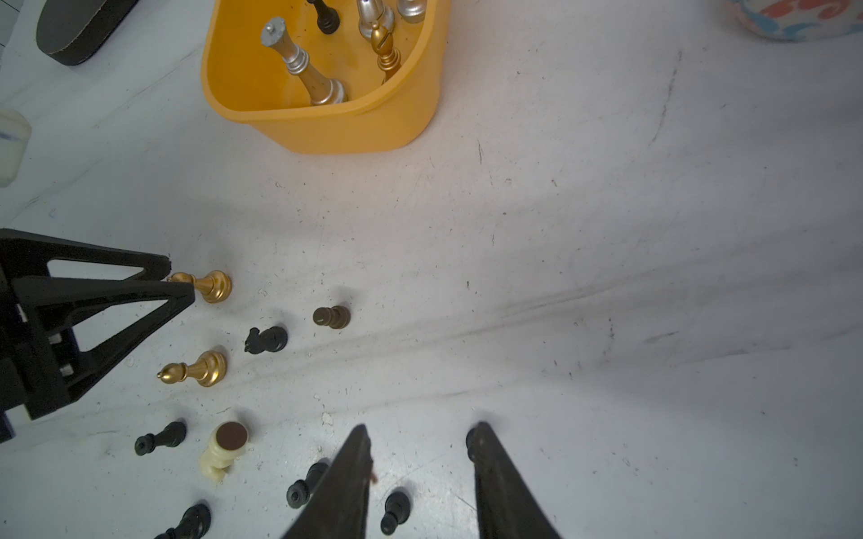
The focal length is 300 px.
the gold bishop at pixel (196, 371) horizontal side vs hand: left
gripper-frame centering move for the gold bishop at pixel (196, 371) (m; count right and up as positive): -0.16, -0.07
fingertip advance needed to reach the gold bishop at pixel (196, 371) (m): 0.10
